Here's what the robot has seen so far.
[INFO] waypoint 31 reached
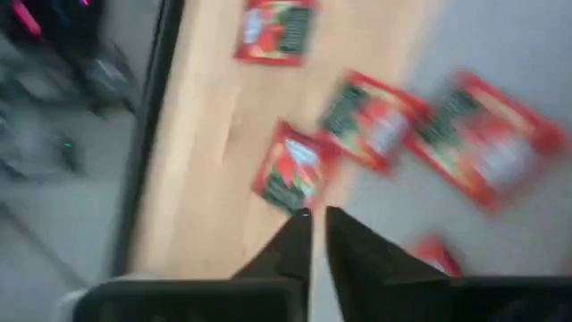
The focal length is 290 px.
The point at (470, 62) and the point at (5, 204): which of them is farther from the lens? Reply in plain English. The point at (5, 204) is farther.
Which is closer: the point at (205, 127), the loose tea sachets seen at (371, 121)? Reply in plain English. the loose tea sachets seen at (371, 121)
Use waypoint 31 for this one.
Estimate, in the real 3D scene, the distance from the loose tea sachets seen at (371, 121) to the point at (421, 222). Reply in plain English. It's about 8.3 cm.
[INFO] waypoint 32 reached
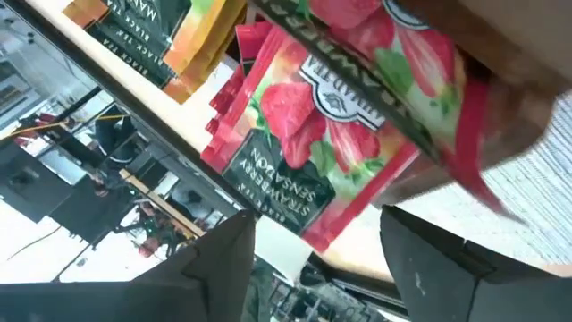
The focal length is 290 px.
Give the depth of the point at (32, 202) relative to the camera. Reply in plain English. I'd estimate 229.7 cm.
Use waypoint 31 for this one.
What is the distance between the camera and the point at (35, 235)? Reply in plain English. The depth is 250.1 cm.
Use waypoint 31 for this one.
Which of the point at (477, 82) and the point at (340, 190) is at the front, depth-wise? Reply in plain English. The point at (477, 82), it seems.
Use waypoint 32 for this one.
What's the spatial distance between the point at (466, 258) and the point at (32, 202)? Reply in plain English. Best guess: 307.9 cm.
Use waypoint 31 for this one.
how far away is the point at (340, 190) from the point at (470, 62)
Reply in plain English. Just about 12.9 cm.
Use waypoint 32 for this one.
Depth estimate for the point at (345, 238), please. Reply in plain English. Its depth is about 37.8 cm.
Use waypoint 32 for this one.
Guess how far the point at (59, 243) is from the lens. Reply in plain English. I'd say 279.4 cm.
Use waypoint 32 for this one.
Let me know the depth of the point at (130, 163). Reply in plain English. It's about 256.8 cm away.
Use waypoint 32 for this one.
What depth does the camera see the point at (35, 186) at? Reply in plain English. I'd say 232.3 cm.
